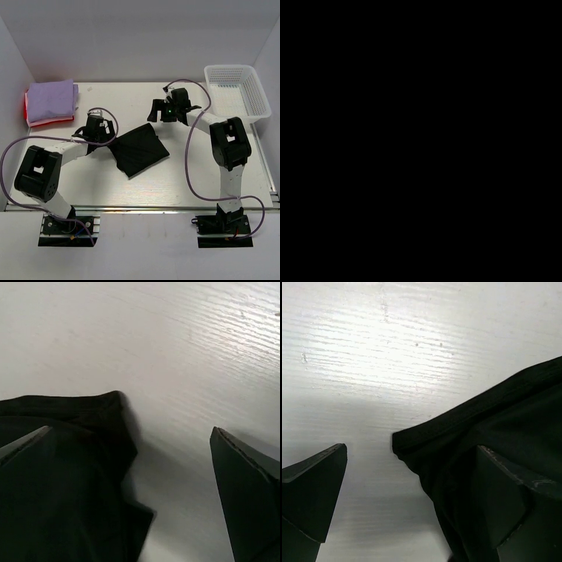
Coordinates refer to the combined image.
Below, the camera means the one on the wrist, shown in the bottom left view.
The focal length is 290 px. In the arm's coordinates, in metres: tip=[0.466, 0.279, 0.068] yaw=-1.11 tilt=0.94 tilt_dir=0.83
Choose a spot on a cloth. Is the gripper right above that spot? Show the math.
Cloth: pixel (78, 420)
Spot straight below the gripper: (168, 425)
Error right in the image ≈ -0.067 m
Error up in the image ≈ 0.001 m
Image right, in the arm's axes = (cos(yaw), sin(yaw)) = (cos(-1.11), sin(-1.11)) = (0.445, -0.896)
Image up, in the arm's axes = (-sin(yaw), cos(yaw)) = (0.896, 0.445)
Move = error right × image right + error up × image up = -0.067 × (0.445, -0.896) + 0.001 × (0.896, 0.445) = (-0.029, 0.060) m
New position = tip + move = (0.466, 0.279) + (-0.029, 0.060) = (0.437, 0.339) m
Distance to move = √((-0.029)² + 0.060²) = 0.067 m
Lined up (within 0.02 m)? 0.067 ≥ 0.02, so no
